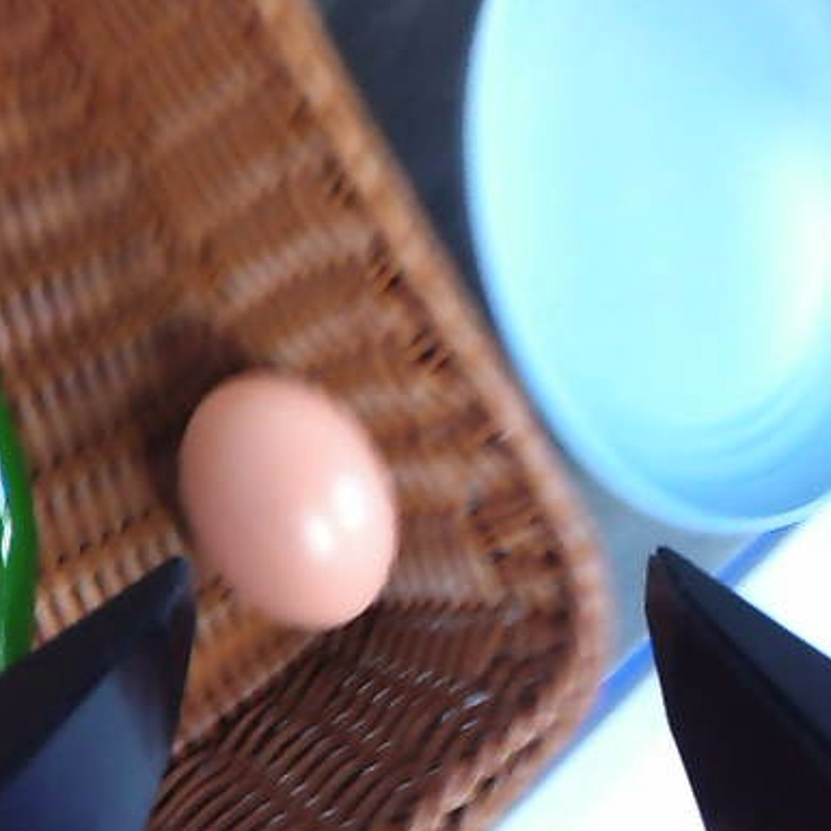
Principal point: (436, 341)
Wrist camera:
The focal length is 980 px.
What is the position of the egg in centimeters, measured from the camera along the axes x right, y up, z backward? (-3.2, -3.1, -20.9)
